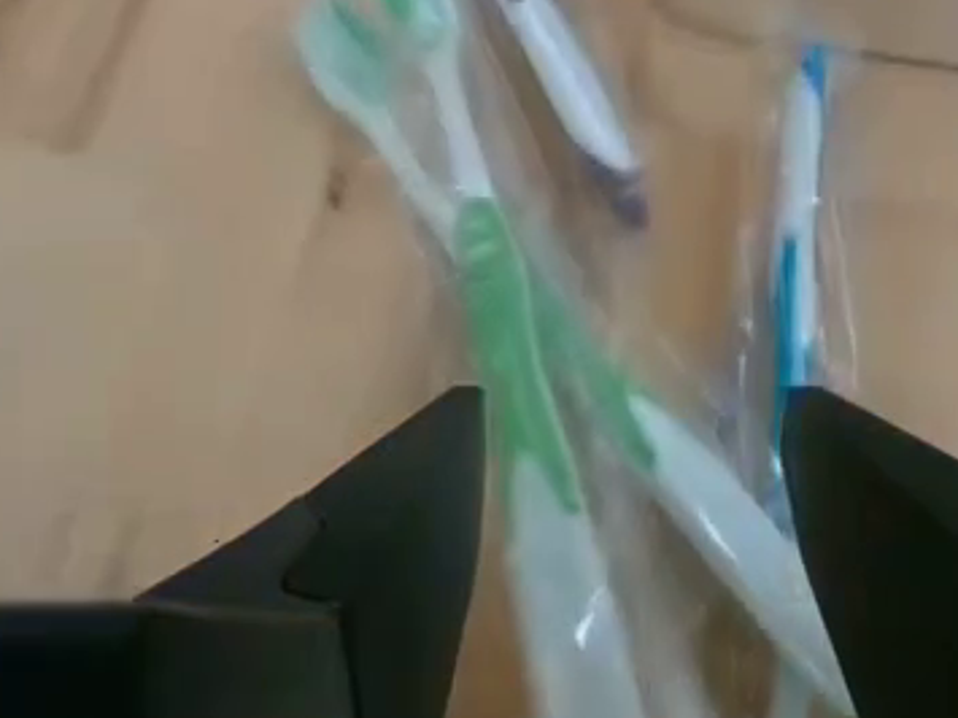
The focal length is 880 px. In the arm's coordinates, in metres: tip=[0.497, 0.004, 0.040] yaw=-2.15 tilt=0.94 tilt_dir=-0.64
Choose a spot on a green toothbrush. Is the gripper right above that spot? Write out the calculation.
Green toothbrush: pixel (508, 346)
Where the gripper would land: (605, 529)
Error right in the picture: about -0.018 m
Error up in the picture: about 0.033 m
Picture right, in the arm's axes = (cos(yaw), sin(yaw)) = (cos(-2.15), sin(-2.15)) = (-0.547, -0.837)
Picture up, in the arm's axes = (-sin(yaw), cos(yaw)) = (0.837, -0.547)
Move = error right * picture right + error up * picture up = -0.018 * (-0.547, -0.837) + 0.033 * (0.837, -0.547) = (0.037, -0.003) m
Target = tip + move = (0.497, 0.004) + (0.037, -0.003) = (0.534, 0.001) m
Length of the move = sqrt(0.037^2 + (-0.003)^2) = 0.037 m
Lined up (within 0.02 m)? 0.037 >= 0.02, so no
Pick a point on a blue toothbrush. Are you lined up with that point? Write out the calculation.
Blue toothbrush: pixel (792, 279)
Where the gripper would land: (605, 529)
Error right in the picture: about 0.040 m
Error up in the picture: about 0.052 m
Picture right, in the arm's axes = (cos(yaw), sin(yaw)) = (cos(-2.15), sin(-2.15)) = (-0.547, -0.837)
Picture up, in the arm's axes = (-sin(yaw), cos(yaw)) = (0.837, -0.547)
Move = error right * picture right + error up * picture up = 0.040 * (-0.547, -0.837) + 0.052 * (0.837, -0.547) = (0.022, -0.062) m
Target = tip + move = (0.497, 0.004) + (0.022, -0.062) = (0.519, -0.058) m
Length of the move = sqrt(0.022^2 + (-0.062)^2) = 0.066 m
Lined up (within 0.02 m)? 0.066 >= 0.02, so no
